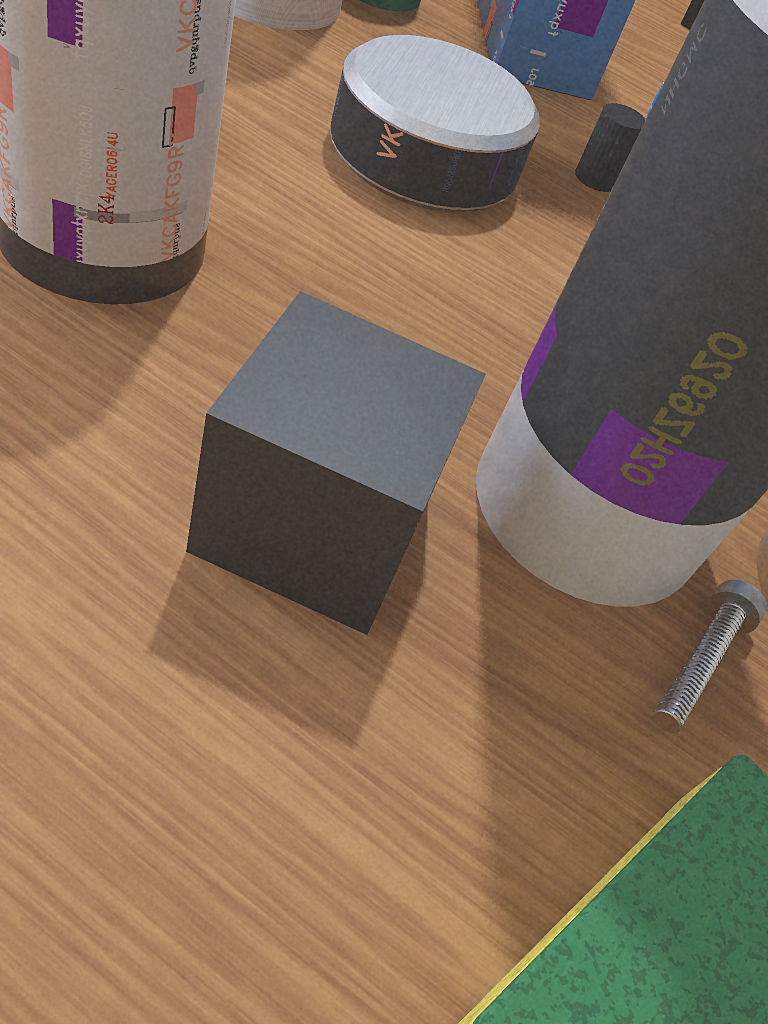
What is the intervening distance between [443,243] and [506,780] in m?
0.22

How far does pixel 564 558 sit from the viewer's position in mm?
263

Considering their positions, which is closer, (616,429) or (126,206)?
(616,429)

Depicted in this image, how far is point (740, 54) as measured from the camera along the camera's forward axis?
173mm

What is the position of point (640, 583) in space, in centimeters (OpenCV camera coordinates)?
(7.3, 2.0, 26.5)

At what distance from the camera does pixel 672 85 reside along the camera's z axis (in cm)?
19.5

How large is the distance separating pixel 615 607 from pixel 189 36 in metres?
0.20

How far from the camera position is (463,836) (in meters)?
0.22

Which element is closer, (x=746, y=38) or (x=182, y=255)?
(x=746, y=38)

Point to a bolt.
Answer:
(727, 621)

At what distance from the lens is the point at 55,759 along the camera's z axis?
0.20 meters

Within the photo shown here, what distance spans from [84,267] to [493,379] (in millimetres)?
140

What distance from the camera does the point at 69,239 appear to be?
0.920ft

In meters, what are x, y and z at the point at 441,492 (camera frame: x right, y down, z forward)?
(0.018, -0.006, 0.285)

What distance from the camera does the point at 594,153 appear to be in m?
0.42

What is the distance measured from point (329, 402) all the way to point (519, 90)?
0.24 metres

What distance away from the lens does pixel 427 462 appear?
0.707 feet

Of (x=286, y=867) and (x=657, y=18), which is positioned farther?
(x=657, y=18)

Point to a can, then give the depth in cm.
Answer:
(432, 123), 35.6 cm
